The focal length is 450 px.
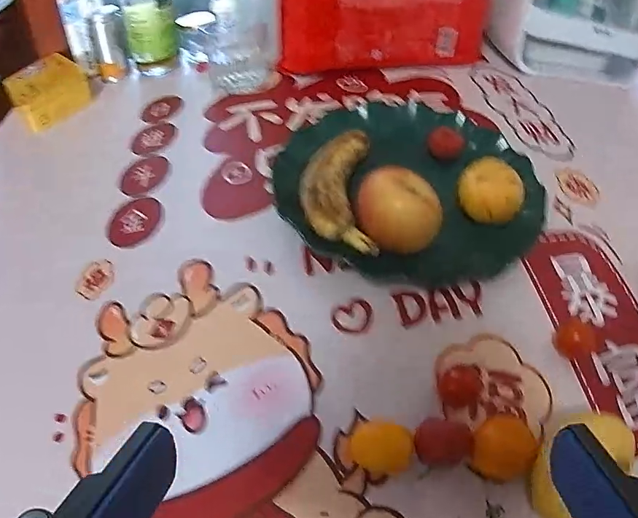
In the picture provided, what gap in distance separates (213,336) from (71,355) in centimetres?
11.5

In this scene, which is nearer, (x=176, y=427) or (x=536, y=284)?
(x=176, y=427)

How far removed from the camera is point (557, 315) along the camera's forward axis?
1.004 ft

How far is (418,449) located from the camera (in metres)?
0.229

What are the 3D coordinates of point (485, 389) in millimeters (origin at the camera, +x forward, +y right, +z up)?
(271, 109, -85)

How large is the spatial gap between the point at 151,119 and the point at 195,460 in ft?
1.324

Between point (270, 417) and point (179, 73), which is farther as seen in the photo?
point (179, 73)

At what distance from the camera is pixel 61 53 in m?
0.594

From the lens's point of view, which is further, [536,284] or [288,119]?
[288,119]

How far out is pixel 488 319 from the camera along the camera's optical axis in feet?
1.004

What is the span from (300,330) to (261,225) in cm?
10.8

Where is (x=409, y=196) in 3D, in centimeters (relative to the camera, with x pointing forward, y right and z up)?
(30.5, 6.2, 4.4)

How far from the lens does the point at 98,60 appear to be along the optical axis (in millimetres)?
560

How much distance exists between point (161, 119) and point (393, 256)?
340 mm

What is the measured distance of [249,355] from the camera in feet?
0.963

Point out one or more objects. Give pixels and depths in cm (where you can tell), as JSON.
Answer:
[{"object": "apple", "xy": [399, 208], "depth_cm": 30.2}, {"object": "yellow pear", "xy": [546, 492]}, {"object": "banana", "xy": [327, 183], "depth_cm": 34.4}, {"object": "small red fruit", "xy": [445, 141], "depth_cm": 40.0}, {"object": "dark green plate", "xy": [507, 259], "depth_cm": 31.2}, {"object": "yellow citrus", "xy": [491, 189], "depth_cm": 32.9}]

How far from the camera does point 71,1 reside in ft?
1.720

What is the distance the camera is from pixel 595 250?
34.9cm
